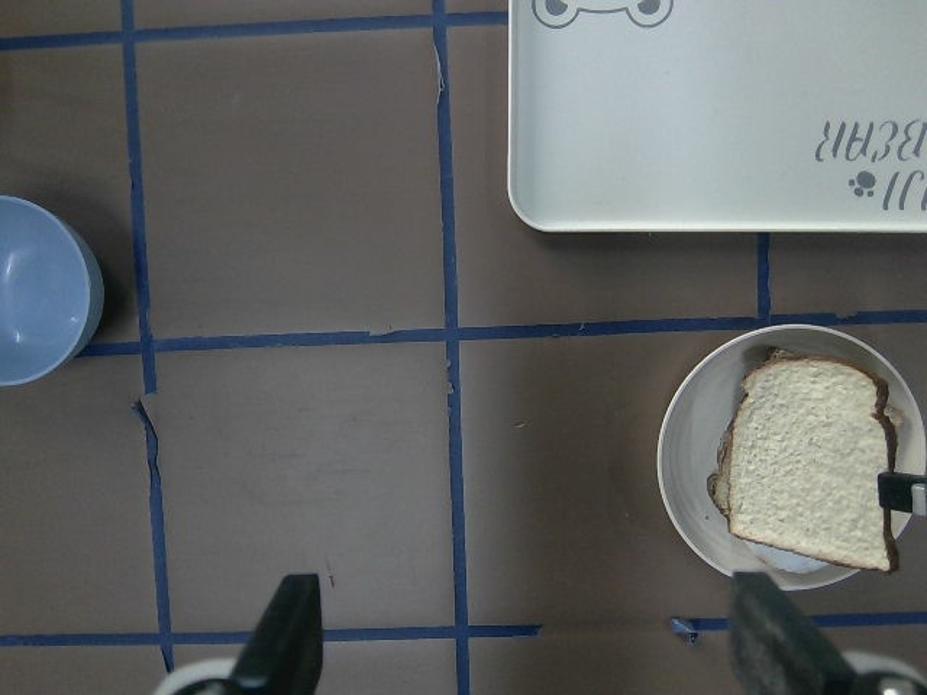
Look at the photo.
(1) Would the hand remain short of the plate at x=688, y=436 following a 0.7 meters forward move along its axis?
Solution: no
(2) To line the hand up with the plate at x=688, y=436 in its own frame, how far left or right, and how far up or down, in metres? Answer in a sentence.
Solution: The in-plane displacement from the gripper axis to the plate at x=688, y=436 amounts to 0.154 meters to the right and 0.049 meters down.
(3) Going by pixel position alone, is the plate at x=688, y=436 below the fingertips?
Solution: No.
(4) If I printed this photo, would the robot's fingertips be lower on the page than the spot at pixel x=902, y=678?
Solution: No.
